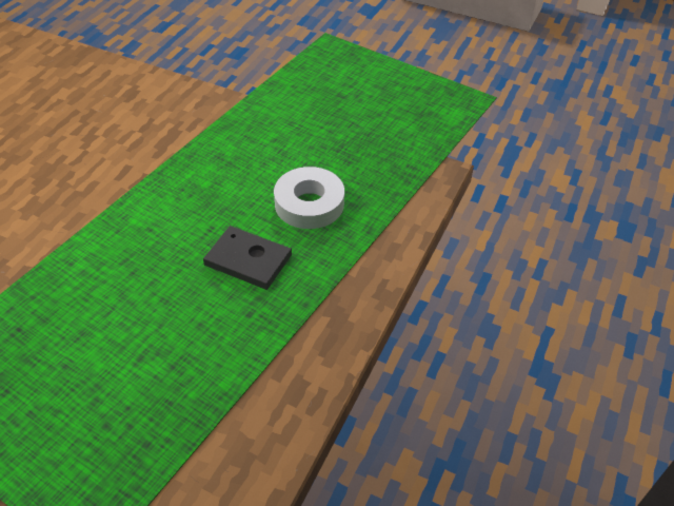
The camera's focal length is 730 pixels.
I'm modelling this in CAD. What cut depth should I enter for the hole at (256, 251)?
0.007 m
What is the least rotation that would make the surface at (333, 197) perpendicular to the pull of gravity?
0 degrees
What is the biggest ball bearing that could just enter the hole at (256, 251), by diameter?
0.016 m
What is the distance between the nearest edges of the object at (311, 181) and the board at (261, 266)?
0.035 m
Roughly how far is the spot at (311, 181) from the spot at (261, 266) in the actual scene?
0.119 m
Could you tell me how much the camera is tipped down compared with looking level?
48 degrees
